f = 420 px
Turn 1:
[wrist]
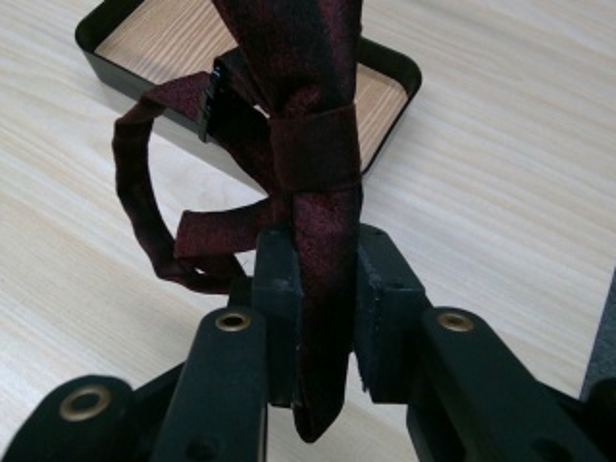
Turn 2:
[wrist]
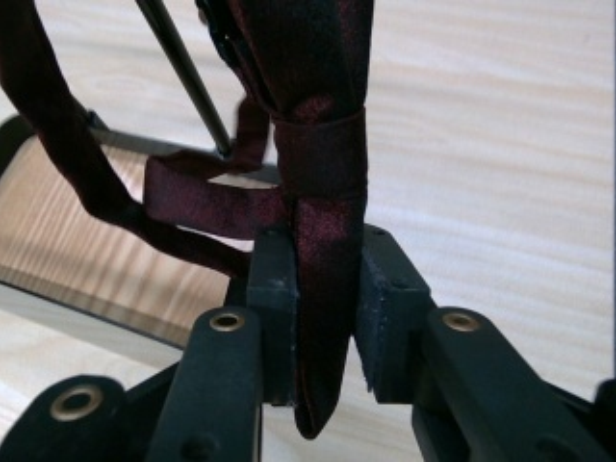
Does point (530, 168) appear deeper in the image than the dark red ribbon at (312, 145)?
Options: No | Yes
Yes
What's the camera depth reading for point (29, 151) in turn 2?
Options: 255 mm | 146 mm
255 mm
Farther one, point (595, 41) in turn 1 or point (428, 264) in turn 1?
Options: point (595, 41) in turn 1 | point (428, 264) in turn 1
point (595, 41) in turn 1
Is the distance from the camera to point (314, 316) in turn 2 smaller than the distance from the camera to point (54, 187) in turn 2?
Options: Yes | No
Yes
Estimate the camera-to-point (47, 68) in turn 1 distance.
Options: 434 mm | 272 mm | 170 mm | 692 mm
272 mm
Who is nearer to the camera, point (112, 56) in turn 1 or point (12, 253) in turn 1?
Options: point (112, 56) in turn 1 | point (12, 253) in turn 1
point (12, 253) in turn 1
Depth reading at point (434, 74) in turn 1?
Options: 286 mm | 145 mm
286 mm
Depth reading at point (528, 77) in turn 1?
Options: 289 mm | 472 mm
289 mm
